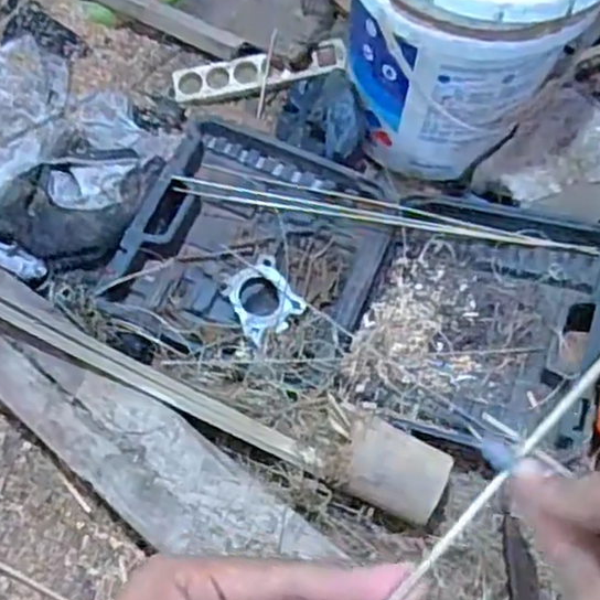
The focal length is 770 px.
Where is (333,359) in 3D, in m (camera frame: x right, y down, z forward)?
(0.039, 0.069, 0.889)

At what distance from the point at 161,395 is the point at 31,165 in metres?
0.392

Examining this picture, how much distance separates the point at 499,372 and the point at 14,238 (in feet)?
1.961

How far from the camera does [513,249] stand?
3.137ft

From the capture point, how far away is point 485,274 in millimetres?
945

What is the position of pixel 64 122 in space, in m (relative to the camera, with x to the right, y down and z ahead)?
(-0.337, -0.253, 1.091)

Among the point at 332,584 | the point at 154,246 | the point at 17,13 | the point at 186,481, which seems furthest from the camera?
the point at 17,13

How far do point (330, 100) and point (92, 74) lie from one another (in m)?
0.402

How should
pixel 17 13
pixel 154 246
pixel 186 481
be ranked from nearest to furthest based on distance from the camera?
pixel 186 481 → pixel 154 246 → pixel 17 13

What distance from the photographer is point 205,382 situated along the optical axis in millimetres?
875

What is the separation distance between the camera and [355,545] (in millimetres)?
791

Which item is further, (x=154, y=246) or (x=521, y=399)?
(x=154, y=246)

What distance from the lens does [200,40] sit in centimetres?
120.4

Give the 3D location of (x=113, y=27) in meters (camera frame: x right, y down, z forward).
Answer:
(-0.316, -0.461, 1.292)

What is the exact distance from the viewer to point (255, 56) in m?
1.191

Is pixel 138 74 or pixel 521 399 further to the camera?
pixel 138 74

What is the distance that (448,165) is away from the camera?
105.5 cm

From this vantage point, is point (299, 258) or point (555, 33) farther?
point (299, 258)

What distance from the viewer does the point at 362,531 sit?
0.792 metres

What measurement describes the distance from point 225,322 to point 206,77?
48.0 centimetres

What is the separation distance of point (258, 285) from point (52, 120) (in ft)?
1.368

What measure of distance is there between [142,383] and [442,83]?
0.497m

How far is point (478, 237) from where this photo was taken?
3.187ft
